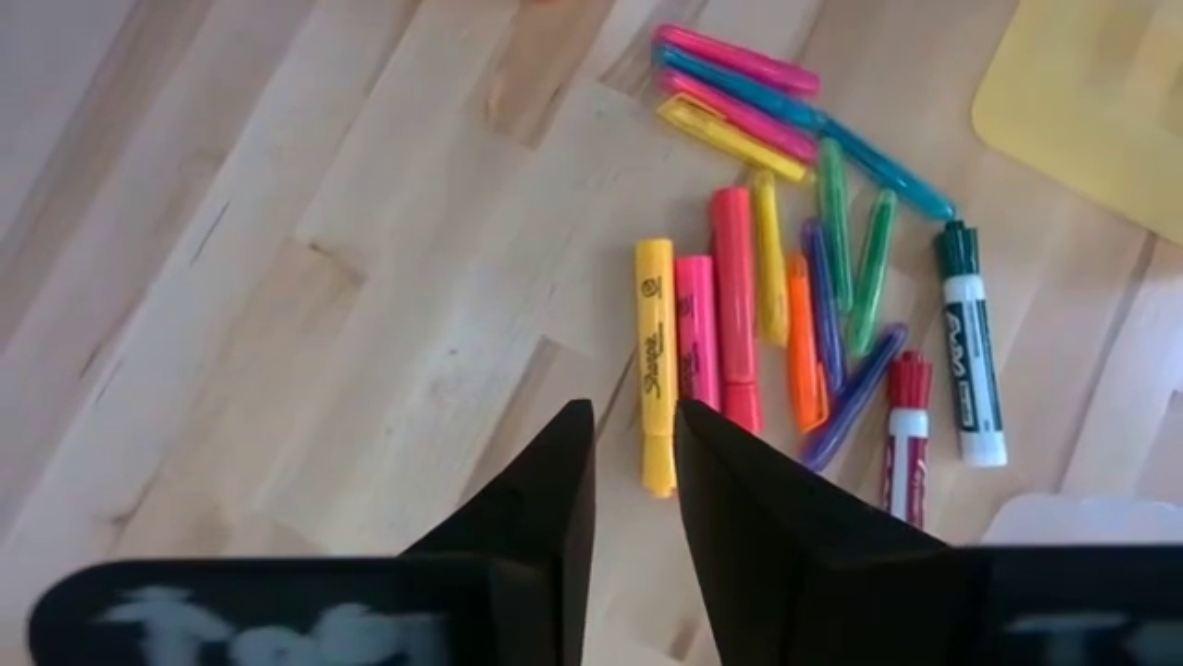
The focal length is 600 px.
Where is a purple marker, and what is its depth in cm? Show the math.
Pixel: (827, 332)
Edges: (810, 219), (837, 392)
Apparent size = √((837 - 810)² + (392 - 219)²) = 175 px
Real size ≈ 8.8 cm
Depth = focal length × real size / apparent size = 600 × 8.8 / 175 = 30.2 cm
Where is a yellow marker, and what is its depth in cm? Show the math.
Pixel: (655, 250)
Edges: (654, 239), (661, 496)
Apparent size = √((661 - 654)² + (496 - 239)²) = 257 px
Real size ≈ 12.0 cm
Depth = focal length × real size / apparent size = 600 × 12.0 / 257 = 28.0 cm
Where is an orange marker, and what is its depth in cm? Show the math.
Pixel: (806, 372)
Edges: (791, 254), (813, 429)
Apparent size = √((813 - 791)² + (429 - 254)²) = 176 px
Real size ≈ 8.6 cm
Depth = focal length × real size / apparent size = 600 × 8.6 / 176 = 29.3 cm
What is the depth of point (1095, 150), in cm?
31.7
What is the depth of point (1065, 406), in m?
0.306
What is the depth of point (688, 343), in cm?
28.3
